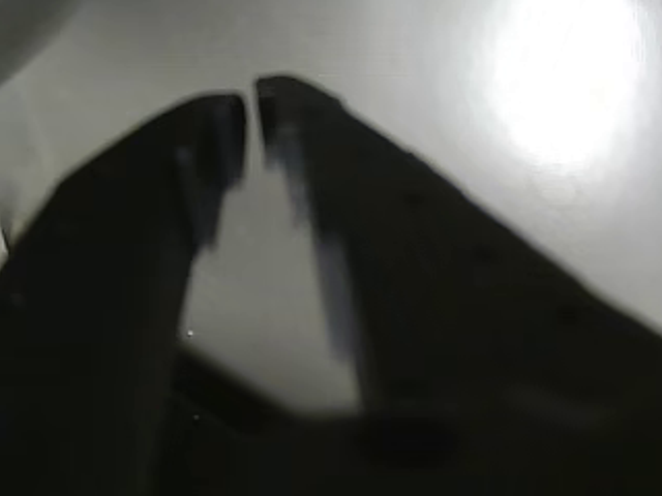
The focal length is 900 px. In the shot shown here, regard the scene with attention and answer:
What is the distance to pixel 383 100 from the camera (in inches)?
6.68

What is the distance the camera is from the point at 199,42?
0.188 m

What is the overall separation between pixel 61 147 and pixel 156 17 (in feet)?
0.252

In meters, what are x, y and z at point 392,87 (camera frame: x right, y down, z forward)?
(0.012, -0.030, 0.167)

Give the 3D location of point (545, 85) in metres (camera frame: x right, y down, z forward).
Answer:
(0.036, -0.027, 0.147)

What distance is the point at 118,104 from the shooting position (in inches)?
8.69

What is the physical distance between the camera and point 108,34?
0.205 m

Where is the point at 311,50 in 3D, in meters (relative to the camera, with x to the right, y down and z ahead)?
(-0.004, -0.038, 0.172)

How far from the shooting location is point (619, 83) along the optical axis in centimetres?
13.7

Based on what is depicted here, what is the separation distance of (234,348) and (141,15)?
0.121 m

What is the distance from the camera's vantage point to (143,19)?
0.635ft

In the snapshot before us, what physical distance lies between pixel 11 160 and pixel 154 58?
3.98 inches

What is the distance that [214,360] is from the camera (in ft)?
0.961

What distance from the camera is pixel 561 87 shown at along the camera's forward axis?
0.475 ft

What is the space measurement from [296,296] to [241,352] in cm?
4.8

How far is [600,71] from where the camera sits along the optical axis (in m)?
0.138
